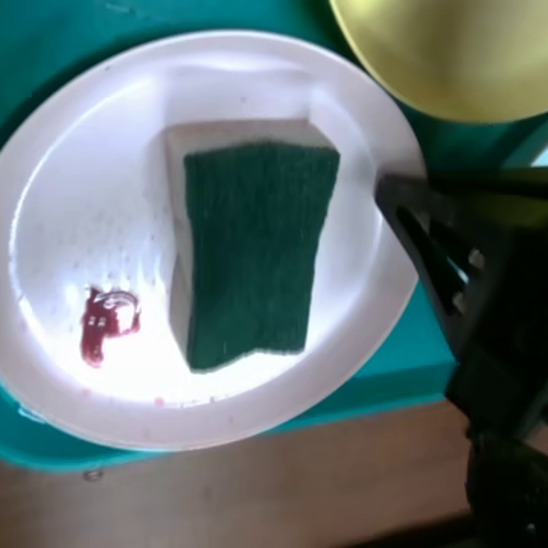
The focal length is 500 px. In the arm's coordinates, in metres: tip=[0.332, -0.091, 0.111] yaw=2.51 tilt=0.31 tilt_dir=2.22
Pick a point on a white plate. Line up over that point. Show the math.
White plate: at (69, 227)
Spot straight below the gripper: (138, 210)
Offset right in the image ≈ -0.026 m
Offset up in the image ≈ -0.003 m
Image right, in the arm's axes = (cos(yaw), sin(yaw)) = (cos(2.51), sin(2.51)) = (-0.807, 0.590)
Image up, in the arm's axes = (-sin(yaw), cos(yaw)) = (-0.590, -0.807)
Move = offset right × image right + offset up × image up = -0.026 × (-0.807, 0.590) + (-0.003) × (-0.590, -0.807) = (0.023, -0.013) m
Target = tip + move = (0.332, -0.091) + (0.023, -0.013) = (0.355, -0.104) m
Length of the move = √(0.023² + (-0.013)²) = 0.026 m
Already lined up (within 0.02 m)? 0.026 ≥ 0.02, so no
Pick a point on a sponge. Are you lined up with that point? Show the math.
Sponge: at (262, 181)
Spot straight below the gripper: (138, 210)
Offset right in the image ≈ 0.039 m
Offset up in the image ≈ 0.020 m
Image right, in the arm's axes = (cos(yaw), sin(yaw)) = (cos(2.51), sin(2.51)) = (-0.807, 0.590)
Image up, in the arm's axes = (-sin(yaw), cos(yaw)) = (-0.590, -0.807)
Move = offset right × image right + offset up × image up = 0.039 × (-0.807, 0.590) + 0.020 × (-0.590, -0.807) = (-0.043, 0.007) m
Target = tip + move = (0.332, -0.091) + (-0.043, 0.007) = (0.289, -0.084) m
Length of the move = √((-0.043)² + 0.007²) = 0.044 m
Lined up (within 0.02 m)? 0.044 ≥ 0.02, so no
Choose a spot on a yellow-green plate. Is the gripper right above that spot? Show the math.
Yellow-green plate: at (486, 61)
Spot straight below the gripper: (138, 210)
Offset right in the image ≈ 0.145 m
Offset up in the image ≈ 0.051 m
Image right, in the arm's axes = (cos(yaw), sin(yaw)) = (cos(2.51), sin(2.51)) = (-0.807, 0.590)
Image up, in the arm's axes = (-sin(yaw), cos(yaw)) = (-0.590, -0.807)
Move = offset right × image right + offset up × image up = 0.145 × (-0.807, 0.590) + 0.051 × (-0.590, -0.807) = (-0.147, 0.044) m
Target = tip + move = (0.332, -0.091) + (-0.147, 0.044) = (0.185, -0.047) m
Length of the move = √((-0.147)² + 0.044²) = 0.153 m
Lined up (within 0.02 m)? 0.153 ≥ 0.02, so no
